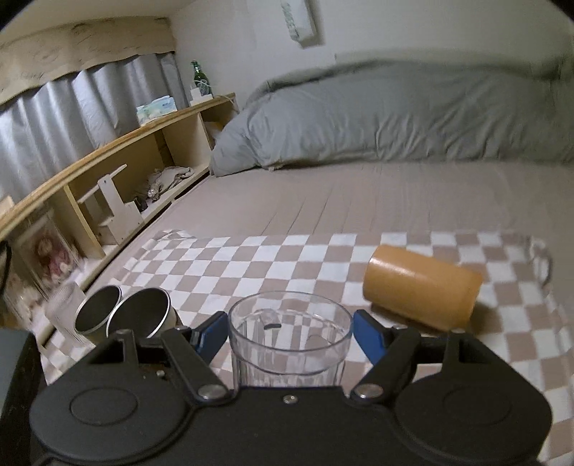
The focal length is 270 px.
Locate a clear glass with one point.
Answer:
(66, 312)

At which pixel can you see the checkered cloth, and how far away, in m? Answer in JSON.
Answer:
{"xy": [287, 258], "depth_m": 0.412}

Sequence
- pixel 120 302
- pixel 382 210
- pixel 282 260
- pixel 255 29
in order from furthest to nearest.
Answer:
pixel 255 29
pixel 382 210
pixel 282 260
pixel 120 302

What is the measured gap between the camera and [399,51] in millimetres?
877

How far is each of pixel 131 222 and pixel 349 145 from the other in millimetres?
760

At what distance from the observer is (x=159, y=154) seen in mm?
1115

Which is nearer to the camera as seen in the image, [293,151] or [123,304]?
[123,304]

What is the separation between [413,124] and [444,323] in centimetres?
78.1

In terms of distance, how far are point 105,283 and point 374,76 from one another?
45.37 inches

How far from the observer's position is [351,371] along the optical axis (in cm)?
24.3

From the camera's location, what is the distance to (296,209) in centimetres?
70.8

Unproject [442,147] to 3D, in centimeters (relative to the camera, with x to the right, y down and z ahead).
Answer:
(50.0, -34.1, 75.2)

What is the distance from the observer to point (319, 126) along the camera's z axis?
865 mm

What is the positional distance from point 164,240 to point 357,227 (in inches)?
17.55

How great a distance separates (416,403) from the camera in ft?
0.159

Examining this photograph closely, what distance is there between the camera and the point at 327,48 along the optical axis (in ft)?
3.193

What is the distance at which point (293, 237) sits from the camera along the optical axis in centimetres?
45.3

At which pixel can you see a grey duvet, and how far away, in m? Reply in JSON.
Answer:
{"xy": [395, 118], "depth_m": 0.786}

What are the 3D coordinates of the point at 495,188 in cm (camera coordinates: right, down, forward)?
(55.7, -16.7, 56.5)

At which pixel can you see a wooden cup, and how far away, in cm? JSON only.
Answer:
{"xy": [422, 292], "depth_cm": 23.2}
